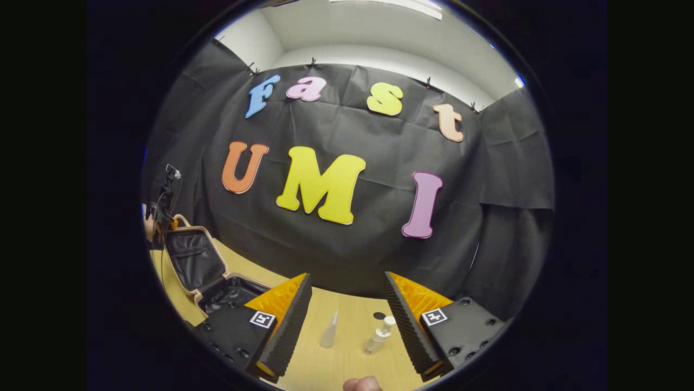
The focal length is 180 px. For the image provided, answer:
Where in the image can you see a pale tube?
(329,331)

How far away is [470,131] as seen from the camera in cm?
72.6

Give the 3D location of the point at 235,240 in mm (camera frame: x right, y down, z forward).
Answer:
(-617, 185, 868)

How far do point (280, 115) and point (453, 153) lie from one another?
92.6 centimetres

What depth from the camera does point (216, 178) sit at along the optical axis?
0.849m

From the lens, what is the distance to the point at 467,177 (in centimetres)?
77.2

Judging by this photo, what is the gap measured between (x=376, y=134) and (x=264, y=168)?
22.58 inches

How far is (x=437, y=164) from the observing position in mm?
749

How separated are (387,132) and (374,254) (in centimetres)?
65.1

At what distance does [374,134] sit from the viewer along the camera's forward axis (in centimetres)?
75.1

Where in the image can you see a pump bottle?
(379, 338)

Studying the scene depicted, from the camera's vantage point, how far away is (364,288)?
0.832 m

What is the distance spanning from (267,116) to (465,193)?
1.158 meters

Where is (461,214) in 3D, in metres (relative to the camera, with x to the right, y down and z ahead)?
(0.609, 0.015, 0.782)

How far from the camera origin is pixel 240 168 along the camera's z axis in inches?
32.99

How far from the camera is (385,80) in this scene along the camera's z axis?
0.722 meters
